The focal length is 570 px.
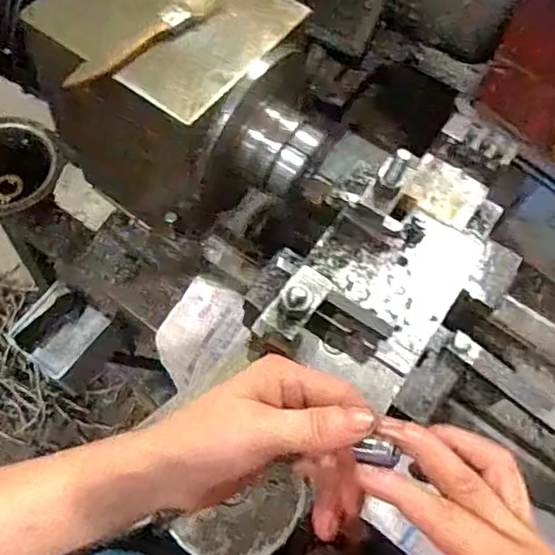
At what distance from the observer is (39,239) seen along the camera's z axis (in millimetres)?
693

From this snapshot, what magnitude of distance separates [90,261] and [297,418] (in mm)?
463

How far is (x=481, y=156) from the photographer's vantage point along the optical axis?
1.854 ft

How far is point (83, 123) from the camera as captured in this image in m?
0.500

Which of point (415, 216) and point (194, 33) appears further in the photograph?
point (415, 216)

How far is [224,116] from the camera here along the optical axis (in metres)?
0.412

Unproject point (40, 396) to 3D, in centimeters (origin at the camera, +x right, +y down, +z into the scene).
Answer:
(-51.2, 25.7, 121.7)

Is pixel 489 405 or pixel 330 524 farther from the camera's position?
pixel 489 405

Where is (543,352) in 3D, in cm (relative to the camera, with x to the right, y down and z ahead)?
(23.7, 6.6, 54.2)

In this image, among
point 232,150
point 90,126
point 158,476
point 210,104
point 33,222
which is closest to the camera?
point 158,476

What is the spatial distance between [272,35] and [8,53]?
26.5cm

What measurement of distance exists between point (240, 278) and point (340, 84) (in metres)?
0.289

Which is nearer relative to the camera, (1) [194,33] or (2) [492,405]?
(1) [194,33]

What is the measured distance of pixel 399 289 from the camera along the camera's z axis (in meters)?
0.467

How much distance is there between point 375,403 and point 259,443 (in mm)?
166

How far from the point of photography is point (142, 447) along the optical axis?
0.291 m

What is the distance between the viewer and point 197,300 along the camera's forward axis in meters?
0.630

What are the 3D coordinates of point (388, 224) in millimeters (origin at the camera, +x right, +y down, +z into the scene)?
(89, -44, 467)

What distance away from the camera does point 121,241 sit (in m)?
0.671

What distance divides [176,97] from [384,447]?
0.270 metres

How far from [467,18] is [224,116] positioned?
0.352 metres

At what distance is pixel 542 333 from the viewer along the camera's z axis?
544 mm

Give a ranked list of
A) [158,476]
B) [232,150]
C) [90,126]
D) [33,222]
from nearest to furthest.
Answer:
[158,476] < [232,150] < [90,126] < [33,222]
